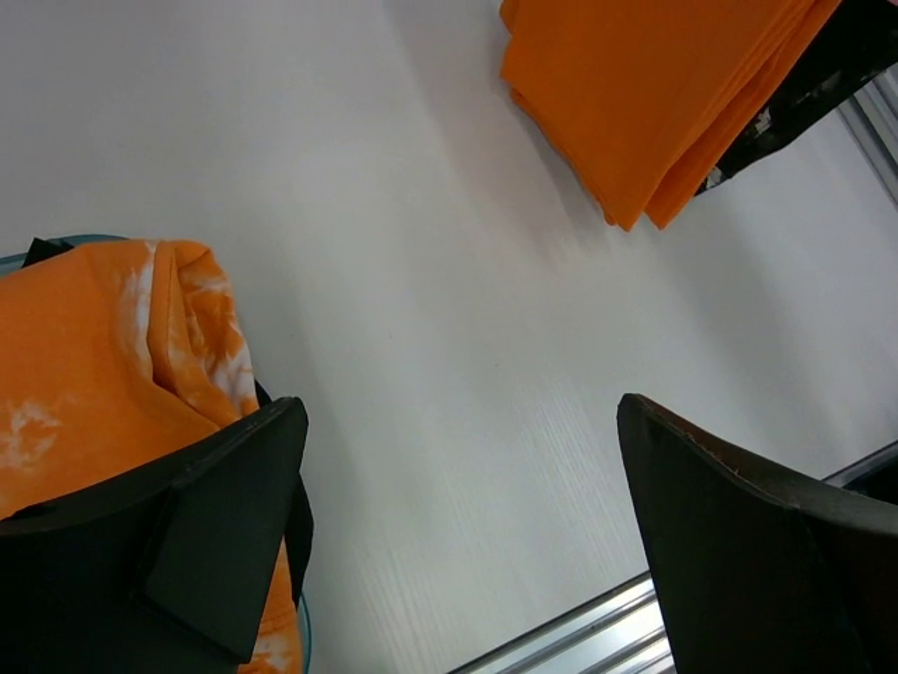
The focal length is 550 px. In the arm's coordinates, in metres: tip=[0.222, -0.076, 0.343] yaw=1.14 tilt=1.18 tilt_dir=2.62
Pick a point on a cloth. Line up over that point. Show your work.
Cloth: pixel (126, 368)
Where the gripper would land: (388, 477)
Error right in the image: about -0.160 m
Error up in the image: about 0.051 m
Image right, in the arm's axes = (cos(yaw), sin(yaw)) = (cos(1.14), sin(1.14)) = (0.418, 0.909)
Image up, in the arm's axes = (-sin(yaw), cos(yaw)) = (-0.909, 0.418)
Move = error right * image right + error up * image up = -0.160 * (0.418, 0.909) + 0.051 * (-0.909, 0.418) = (-0.113, -0.124) m
Target = tip + move = (0.222, -0.076) + (-0.113, -0.124) = (0.109, -0.200) m
Length of the move = sqrt((-0.113)^2 + (-0.124)^2) = 0.168 m
Already lined up (within 0.02 m)? 0.168 >= 0.02, so no
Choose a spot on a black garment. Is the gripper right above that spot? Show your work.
Black garment: pixel (856, 45)
Where the gripper would land: (388, 477)
Error right in the image: about 0.312 m
Error up in the image: about 0.291 m
Image right, in the arm's axes = (cos(yaw), sin(yaw)) = (cos(1.14), sin(1.14)) = (0.418, 0.909)
Image up, in the arm's axes = (-sin(yaw), cos(yaw)) = (-0.909, 0.418)
Move = error right * image right + error up * image up = 0.312 * (0.418, 0.909) + 0.291 * (-0.909, 0.418) = (-0.134, 0.405) m
Target = tip + move = (0.222, -0.076) + (-0.134, 0.405) = (0.088, 0.329) m
Length of the move = sqrt((-0.134)^2 + 0.405^2) = 0.427 m
Lined up (within 0.02 m)? 0.427 >= 0.02, so no
